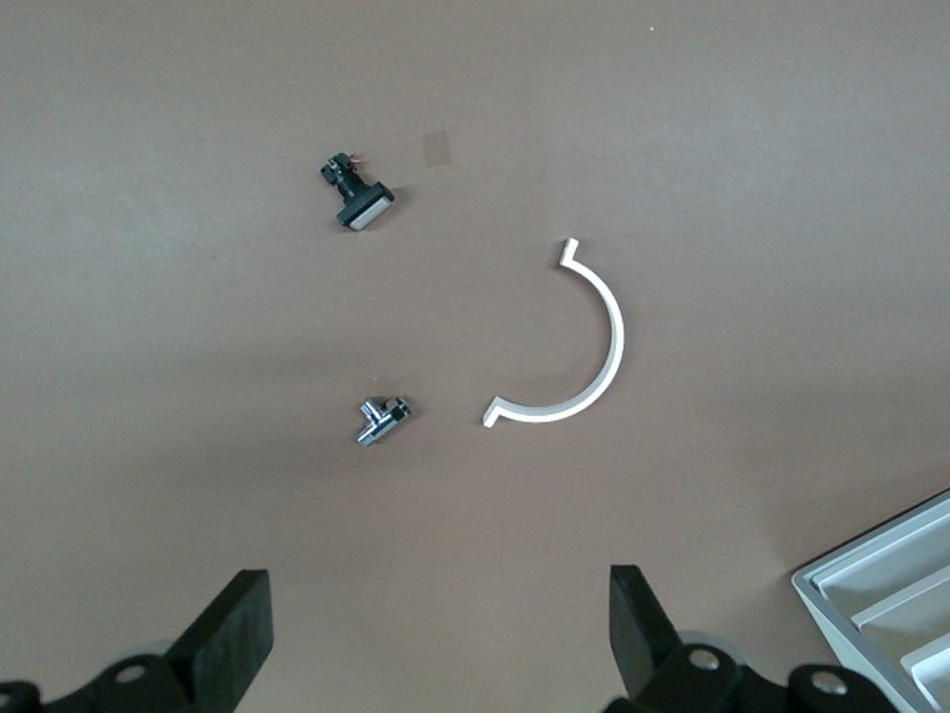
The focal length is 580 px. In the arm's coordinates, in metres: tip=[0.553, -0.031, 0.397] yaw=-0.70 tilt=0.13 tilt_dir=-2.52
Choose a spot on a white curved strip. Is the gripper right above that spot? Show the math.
White curved strip: at (532, 415)
Where the gripper would land: (482, 338)
Gap right in the picture ≈ 0.047 m
Gap up in the picture ≈ -0.073 m
Picture right, in the arm's axes = (cos(yaw), sin(yaw)) = (cos(-0.70), sin(-0.70)) = (0.765, -0.644)
Picture up, in the arm's axes = (-sin(yaw), cos(yaw)) = (0.644, 0.765)
Move = gap right · picture right + gap up · picture up = 0.047 · (0.765, -0.644) + (-0.073) · (0.644, 0.765) = (-0.011, -0.086) m
New position = tip + move = (0.553, -0.031) + (-0.011, -0.086) = (0.542, -0.117) m
Length of the move = √((-0.011)² + (-0.086)²) = 0.087 m
Lined up (within 0.02 m)? 0.087 ≥ 0.02, so no
